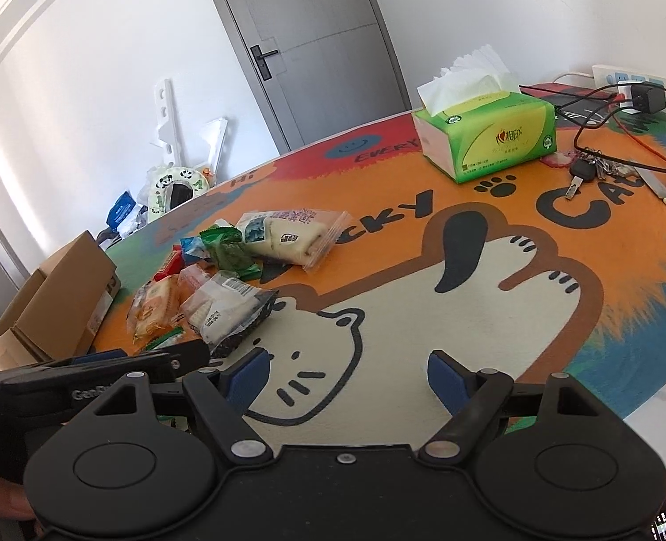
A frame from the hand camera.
Looking at this photo, what's the depth of the spot at (377, 220)? Reply in plain English.
Answer: Around 292mm.
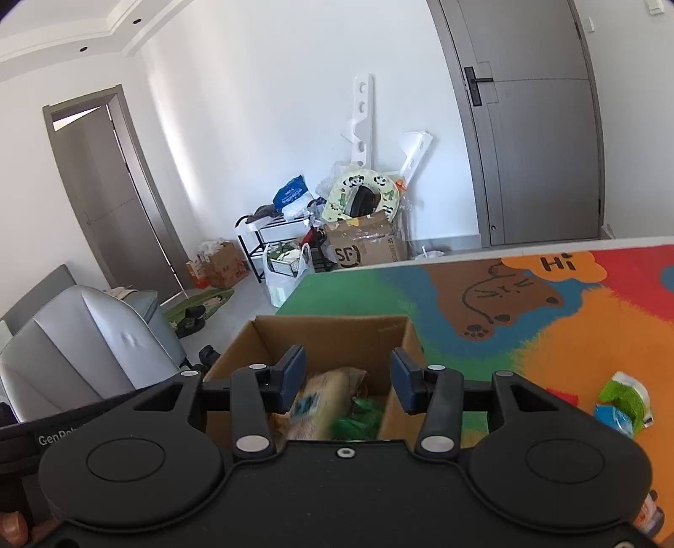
Looking at this photo, what's the depth of the spot at (273, 319)? Reply in plain English.
Answer: Around 280mm.
